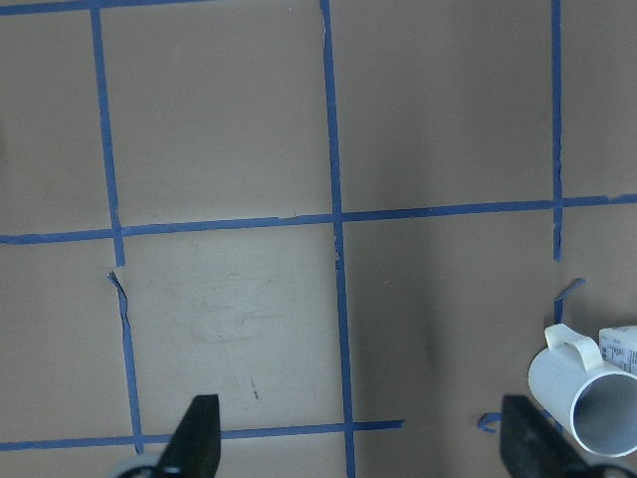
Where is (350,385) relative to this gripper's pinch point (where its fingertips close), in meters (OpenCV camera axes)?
(0.021, 0.107, 0.363)

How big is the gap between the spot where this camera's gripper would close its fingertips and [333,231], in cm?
35.2

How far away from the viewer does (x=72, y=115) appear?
1.608 ft

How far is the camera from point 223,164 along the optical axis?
0.497m

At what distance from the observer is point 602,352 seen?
20.55 inches

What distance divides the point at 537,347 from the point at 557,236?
0.414ft

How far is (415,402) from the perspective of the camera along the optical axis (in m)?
0.526

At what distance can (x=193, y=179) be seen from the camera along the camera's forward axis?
0.498 meters

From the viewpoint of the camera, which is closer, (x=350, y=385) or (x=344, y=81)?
(x=344, y=81)

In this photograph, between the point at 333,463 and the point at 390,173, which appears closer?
the point at 390,173

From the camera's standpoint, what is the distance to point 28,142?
0.493 meters

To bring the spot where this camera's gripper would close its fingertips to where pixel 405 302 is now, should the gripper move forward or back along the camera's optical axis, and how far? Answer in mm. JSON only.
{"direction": "forward", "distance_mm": 354}

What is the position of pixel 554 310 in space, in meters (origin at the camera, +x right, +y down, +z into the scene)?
(0.262, 0.078, 0.516)

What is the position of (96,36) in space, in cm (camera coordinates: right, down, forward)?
(-23.6, -21.4, 48.2)

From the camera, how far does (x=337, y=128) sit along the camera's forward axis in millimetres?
494

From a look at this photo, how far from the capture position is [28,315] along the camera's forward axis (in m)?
0.512

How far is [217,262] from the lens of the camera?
50.8cm

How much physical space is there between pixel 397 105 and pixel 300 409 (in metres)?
0.355

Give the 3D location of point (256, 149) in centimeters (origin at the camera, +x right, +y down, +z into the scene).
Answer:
(-7.0, -9.8, 49.5)

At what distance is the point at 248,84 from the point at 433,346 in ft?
1.150

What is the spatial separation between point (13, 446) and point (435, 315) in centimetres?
50.6

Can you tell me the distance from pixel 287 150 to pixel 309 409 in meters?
0.291

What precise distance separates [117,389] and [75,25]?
1.302ft

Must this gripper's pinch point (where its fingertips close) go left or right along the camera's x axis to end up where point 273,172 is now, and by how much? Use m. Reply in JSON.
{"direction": "left", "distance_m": 0.064}

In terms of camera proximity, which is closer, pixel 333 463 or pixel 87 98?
pixel 87 98
